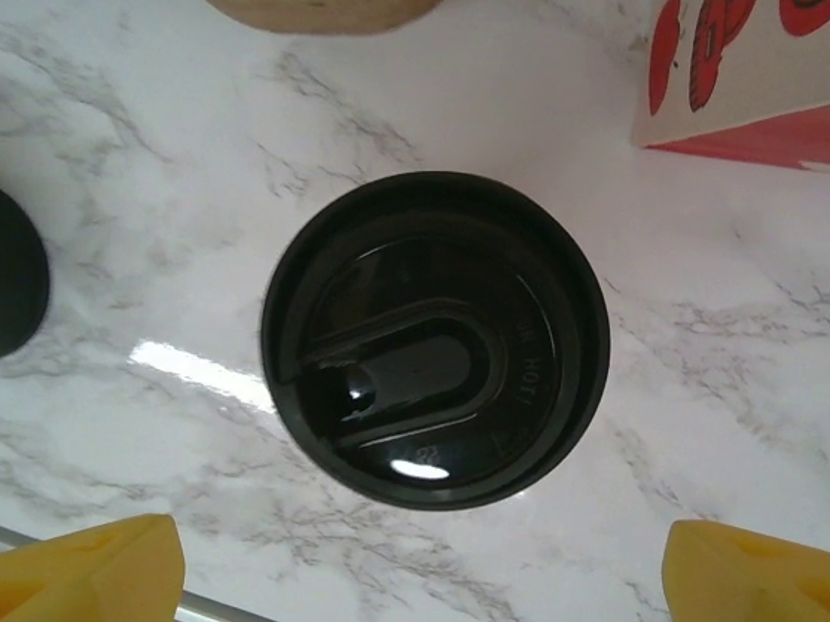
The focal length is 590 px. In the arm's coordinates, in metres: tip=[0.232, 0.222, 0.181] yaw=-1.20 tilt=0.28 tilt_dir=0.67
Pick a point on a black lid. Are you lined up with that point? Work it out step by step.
Black lid: at (435, 323)
Going straight down, the gripper lands at: (441, 438)
Gap right in the picture ≈ -0.002 m
Gap up in the picture ≈ 0.029 m
Picture right, in the arm's axes = (cos(yaw), sin(yaw)) = (cos(-1.20), sin(-1.20)) = (0.362, -0.932)
Picture up, in the arm's axes = (-sin(yaw), cos(yaw)) = (0.932, 0.362)
Move = gap right × picture right + gap up × picture up = -0.002 × (0.362, -0.932) + 0.029 × (0.932, 0.362) = (0.026, 0.012) m
Target = tip + move = (0.232, 0.222) + (0.026, 0.012) = (0.258, 0.234) m
Distance to move = √(0.026² + 0.012²) = 0.029 m
Lined up (within 0.02 m)? 0.029 ≥ 0.02, so no
